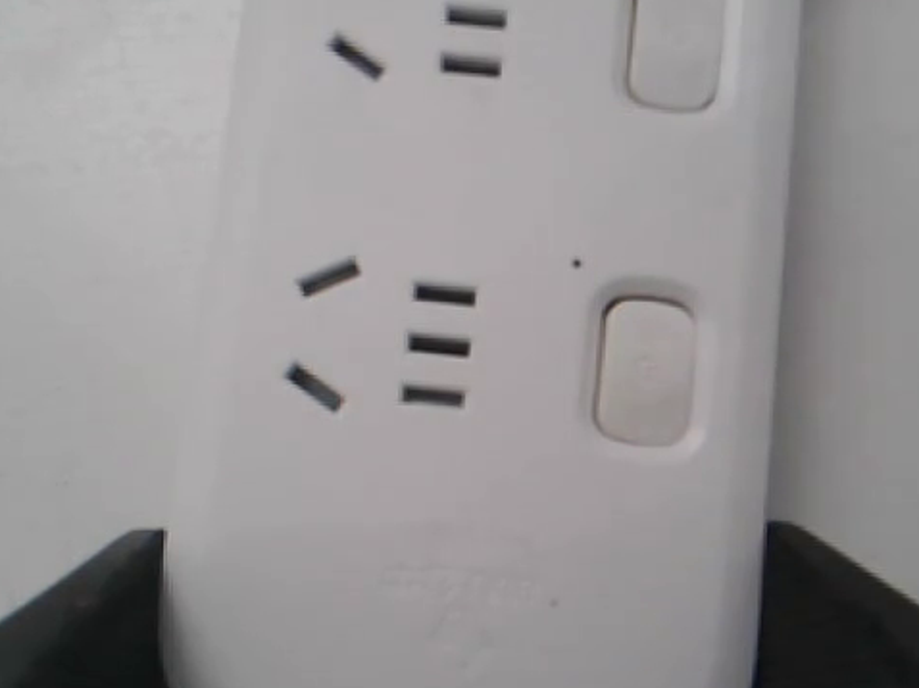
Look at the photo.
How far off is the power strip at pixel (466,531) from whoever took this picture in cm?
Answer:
The distance between the lens and the power strip at pixel (466,531) is 10.7 centimeters.
